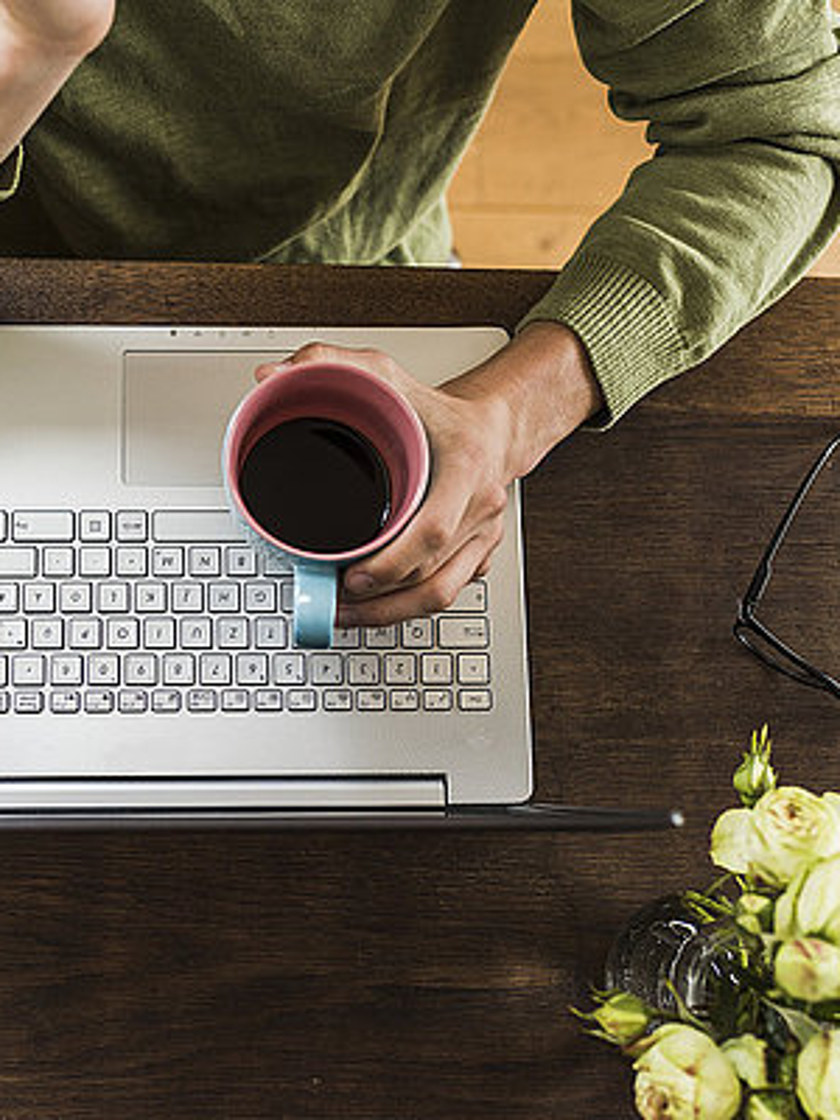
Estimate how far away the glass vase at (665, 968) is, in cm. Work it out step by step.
Endpoints: (602, 977), (745, 977)
True size ≈ 8.1 cm
Apparent size = 745 − 602 = 143 px
Focal length ≈ 1320 px
Depth = focal length × true size / apparent size = 1320 × 8.1 / 143 = 74.8 cm
